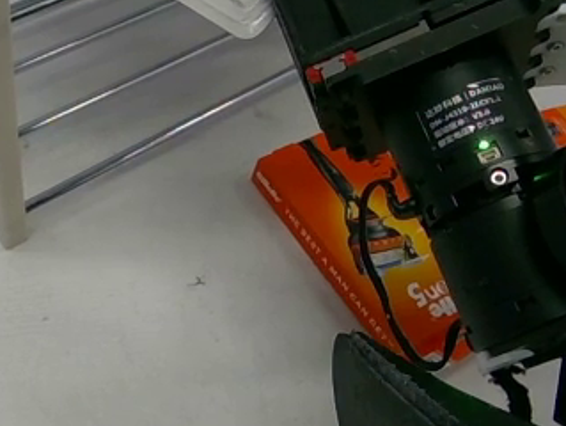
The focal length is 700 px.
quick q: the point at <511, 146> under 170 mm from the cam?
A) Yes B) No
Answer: B)
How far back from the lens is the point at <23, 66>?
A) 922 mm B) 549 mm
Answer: B)
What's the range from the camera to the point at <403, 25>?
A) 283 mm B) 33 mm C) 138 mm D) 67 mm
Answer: A)
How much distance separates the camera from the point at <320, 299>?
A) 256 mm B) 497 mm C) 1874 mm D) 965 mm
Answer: B)
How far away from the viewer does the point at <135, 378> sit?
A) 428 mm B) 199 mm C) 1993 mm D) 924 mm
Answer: A)
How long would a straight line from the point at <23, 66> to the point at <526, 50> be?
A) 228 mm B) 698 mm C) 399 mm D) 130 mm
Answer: C)
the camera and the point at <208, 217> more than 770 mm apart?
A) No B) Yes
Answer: A)
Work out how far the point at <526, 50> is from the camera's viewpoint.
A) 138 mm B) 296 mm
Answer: B)
